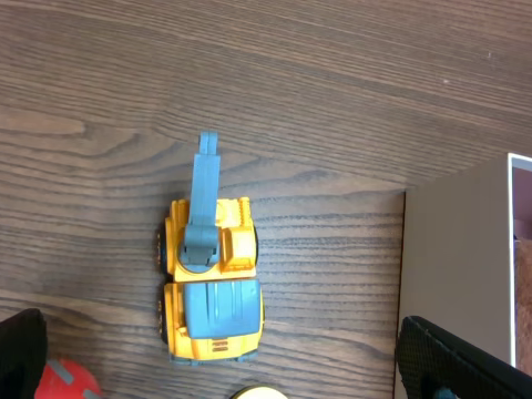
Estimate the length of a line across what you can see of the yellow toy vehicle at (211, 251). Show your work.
Actual size ~ 12.6 cm
Edge pixels: (211, 132), (211, 359)
Size in the image = 359 - 132 = 227 px
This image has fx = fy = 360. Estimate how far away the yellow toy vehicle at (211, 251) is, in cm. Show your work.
Depth = focal length * actual size / size in the image = 360 * 12.6 / 227 = 20.0 cm
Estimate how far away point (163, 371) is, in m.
0.234
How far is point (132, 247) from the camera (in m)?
0.249
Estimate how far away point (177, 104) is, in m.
0.279
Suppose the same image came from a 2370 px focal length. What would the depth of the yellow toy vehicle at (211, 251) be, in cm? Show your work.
Depth = focal length * actual size / size in the image = 2370 * 12.6 / 227 = 131.6 cm
